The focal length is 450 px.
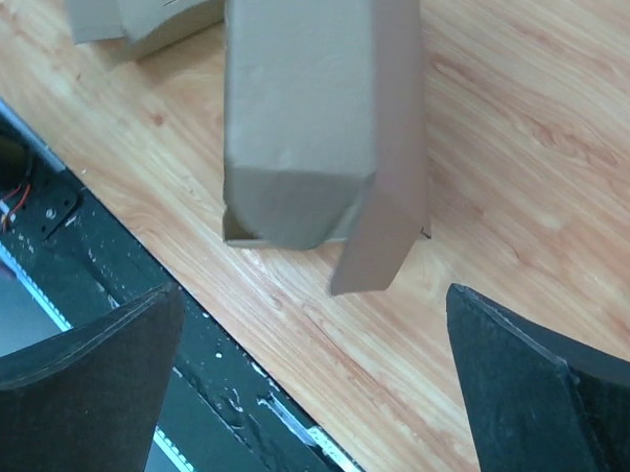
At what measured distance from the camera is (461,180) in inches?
17.63

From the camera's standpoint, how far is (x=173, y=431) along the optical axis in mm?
452

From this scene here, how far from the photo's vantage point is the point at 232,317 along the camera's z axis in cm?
46.8

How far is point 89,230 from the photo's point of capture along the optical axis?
513 mm

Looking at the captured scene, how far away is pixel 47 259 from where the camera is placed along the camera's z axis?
513 mm

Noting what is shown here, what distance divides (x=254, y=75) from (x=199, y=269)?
0.338 meters

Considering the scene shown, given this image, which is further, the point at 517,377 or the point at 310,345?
the point at 310,345

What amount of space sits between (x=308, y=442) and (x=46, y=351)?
0.395 m

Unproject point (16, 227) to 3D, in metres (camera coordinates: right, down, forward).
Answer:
(-0.355, -0.011, 0.528)

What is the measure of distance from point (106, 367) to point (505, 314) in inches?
3.58

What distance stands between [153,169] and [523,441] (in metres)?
0.497

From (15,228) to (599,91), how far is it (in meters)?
0.656

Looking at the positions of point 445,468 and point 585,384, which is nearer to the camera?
point 585,384

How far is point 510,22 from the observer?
46.4 cm

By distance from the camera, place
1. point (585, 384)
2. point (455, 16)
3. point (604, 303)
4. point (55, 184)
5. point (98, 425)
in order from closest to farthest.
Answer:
point (585, 384)
point (98, 425)
point (604, 303)
point (455, 16)
point (55, 184)

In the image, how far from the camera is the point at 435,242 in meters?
0.442

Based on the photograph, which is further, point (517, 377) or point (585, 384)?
point (517, 377)

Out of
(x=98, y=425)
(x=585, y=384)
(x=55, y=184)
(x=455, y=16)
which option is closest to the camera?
(x=585, y=384)

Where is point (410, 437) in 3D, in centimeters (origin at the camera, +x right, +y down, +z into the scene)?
(8.9, 18.9, 41.9)

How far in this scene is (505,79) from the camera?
45.6 centimetres

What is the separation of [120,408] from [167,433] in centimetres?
40.5

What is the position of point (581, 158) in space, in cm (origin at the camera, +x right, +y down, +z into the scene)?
(25.7, -7.5, 43.0)

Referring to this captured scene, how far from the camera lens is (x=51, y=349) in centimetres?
8.8
